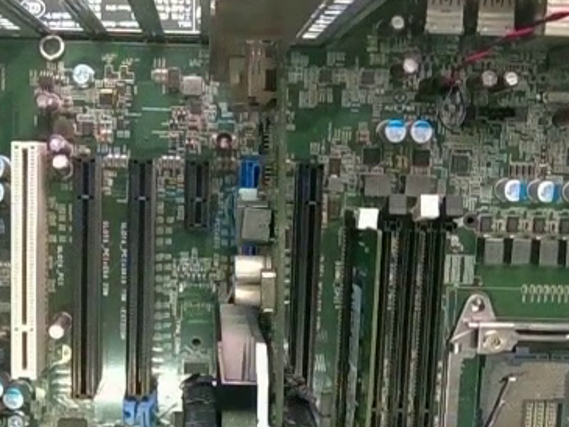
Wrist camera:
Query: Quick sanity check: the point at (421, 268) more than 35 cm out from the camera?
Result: No
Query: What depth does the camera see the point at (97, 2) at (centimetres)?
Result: 16.9 cm
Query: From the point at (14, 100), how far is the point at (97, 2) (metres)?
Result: 0.067 m
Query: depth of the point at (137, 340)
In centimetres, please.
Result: 22.8 cm
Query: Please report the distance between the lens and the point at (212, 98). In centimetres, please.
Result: 22.5 cm
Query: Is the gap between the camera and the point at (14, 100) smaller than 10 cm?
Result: No
